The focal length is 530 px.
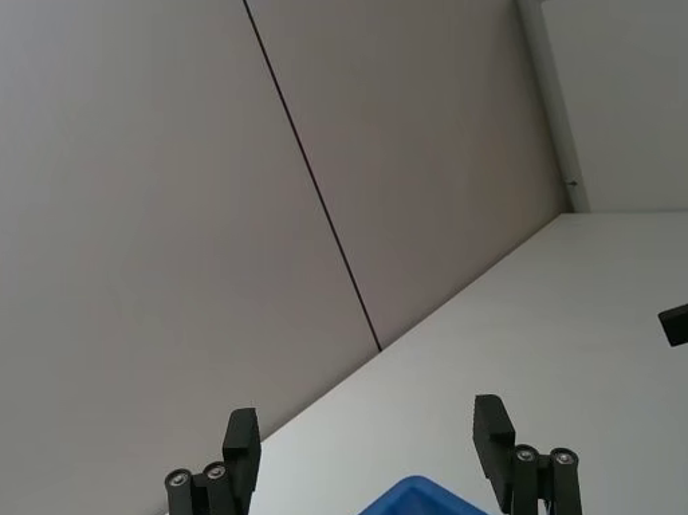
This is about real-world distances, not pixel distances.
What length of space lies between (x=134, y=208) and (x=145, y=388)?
6.67 inches

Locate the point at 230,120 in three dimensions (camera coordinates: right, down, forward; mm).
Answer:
(-117, -141, 535)

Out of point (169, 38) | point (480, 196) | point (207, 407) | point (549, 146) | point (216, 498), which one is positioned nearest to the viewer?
point (216, 498)

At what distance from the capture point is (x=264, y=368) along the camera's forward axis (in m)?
0.573

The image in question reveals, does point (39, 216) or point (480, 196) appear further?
point (480, 196)

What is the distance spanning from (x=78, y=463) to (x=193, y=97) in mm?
354

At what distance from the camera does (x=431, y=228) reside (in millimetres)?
699

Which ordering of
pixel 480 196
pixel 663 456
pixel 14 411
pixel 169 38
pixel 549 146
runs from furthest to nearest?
pixel 549 146
pixel 480 196
pixel 169 38
pixel 14 411
pixel 663 456

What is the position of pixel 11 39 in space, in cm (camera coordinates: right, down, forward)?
(-27.5, -18.0, 42.3)

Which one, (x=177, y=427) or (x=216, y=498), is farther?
(x=177, y=427)

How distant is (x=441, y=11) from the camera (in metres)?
0.679

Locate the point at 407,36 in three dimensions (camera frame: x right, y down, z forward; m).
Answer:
(0.079, -0.276, 0.651)

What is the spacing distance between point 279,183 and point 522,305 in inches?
12.65

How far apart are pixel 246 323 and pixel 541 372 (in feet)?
0.979

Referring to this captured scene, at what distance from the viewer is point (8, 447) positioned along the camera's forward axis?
1.425 ft

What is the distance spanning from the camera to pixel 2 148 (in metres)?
0.423

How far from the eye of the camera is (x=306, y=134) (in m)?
0.587

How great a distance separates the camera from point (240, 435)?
0.166m

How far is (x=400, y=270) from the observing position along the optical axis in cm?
67.5

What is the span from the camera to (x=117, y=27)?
469 millimetres

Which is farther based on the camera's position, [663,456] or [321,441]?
[321,441]

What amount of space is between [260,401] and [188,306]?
13.4cm

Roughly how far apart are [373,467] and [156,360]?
225 millimetres
